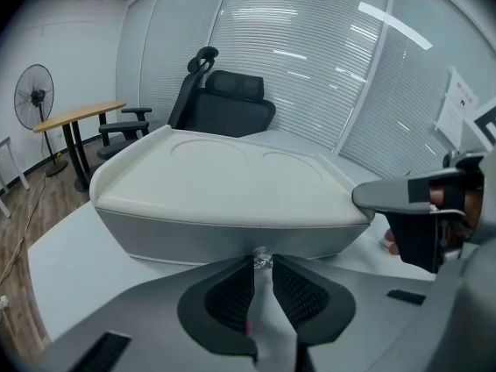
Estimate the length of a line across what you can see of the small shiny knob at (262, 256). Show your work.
Actual size: about 1.6 cm
Opposite edges: (261, 246), (264, 268)
Size in the image = sqrt((264 - 261)^2 + (268 - 246)^2) = 22 px
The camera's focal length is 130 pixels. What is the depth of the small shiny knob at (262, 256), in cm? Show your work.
Distance from the camera = focal length * actual size / size in the image = 130 * 1.6 / 22 = 9.5 cm
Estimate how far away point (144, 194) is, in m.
0.068
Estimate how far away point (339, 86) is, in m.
0.548
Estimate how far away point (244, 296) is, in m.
0.065
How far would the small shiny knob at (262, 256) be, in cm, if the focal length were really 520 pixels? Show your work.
Distance from the camera = focal length * actual size / size in the image = 520 * 1.6 / 22 = 37.8 cm
